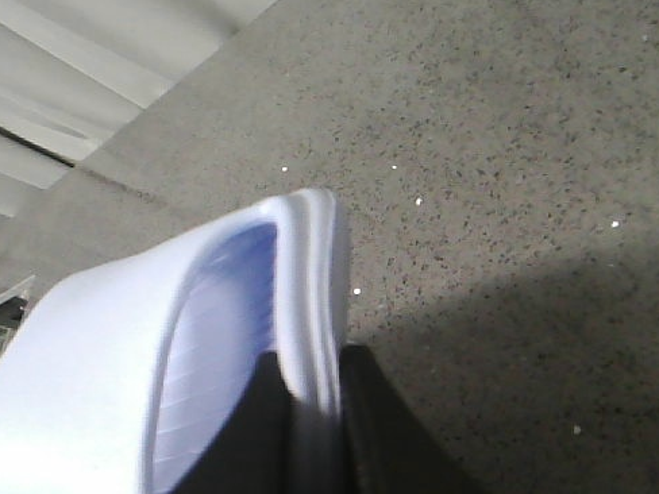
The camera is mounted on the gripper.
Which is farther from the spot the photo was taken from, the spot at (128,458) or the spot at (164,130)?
spot at (164,130)

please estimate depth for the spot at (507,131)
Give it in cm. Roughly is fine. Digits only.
34

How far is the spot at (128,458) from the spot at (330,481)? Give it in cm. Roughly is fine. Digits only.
6

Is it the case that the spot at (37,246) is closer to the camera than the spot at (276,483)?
Nope.

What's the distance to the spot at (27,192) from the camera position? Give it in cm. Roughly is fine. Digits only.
108

